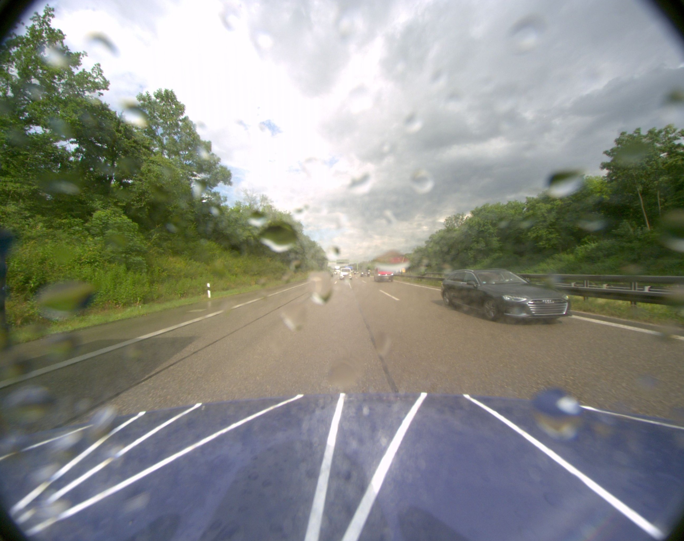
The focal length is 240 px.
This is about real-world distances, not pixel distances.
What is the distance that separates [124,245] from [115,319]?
676 cm

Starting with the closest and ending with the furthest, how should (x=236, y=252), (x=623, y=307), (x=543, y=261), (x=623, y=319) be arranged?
(x=623, y=319) → (x=623, y=307) → (x=236, y=252) → (x=543, y=261)

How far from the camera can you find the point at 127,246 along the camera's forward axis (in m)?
14.1

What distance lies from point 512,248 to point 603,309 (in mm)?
63361

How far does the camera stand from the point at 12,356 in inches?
78.6

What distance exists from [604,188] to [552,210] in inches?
325

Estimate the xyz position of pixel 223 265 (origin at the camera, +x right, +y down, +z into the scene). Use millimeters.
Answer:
(-12470, -810, 24986)

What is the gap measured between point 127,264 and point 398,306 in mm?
15460

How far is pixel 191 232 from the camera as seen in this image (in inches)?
1030

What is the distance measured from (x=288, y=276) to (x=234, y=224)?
16.3m

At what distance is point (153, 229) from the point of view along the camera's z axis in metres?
20.4

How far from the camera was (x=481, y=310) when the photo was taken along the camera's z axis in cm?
746

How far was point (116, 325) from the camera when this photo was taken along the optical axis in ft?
29.1

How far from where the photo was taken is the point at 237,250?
38.6 metres

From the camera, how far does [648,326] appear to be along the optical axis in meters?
5.89

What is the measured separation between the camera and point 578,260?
35233 millimetres

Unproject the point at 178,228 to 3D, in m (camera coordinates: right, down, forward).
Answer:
(-16.22, -4.34, 23.59)

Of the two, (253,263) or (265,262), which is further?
(265,262)

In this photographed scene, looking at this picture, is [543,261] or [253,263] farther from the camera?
[543,261]

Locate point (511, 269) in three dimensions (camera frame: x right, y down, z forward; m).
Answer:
(33.15, -0.79, 47.51)

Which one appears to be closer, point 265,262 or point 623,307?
point 623,307

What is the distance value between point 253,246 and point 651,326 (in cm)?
4477

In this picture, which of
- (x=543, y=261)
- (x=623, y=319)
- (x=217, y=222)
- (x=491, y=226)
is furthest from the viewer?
(x=491, y=226)
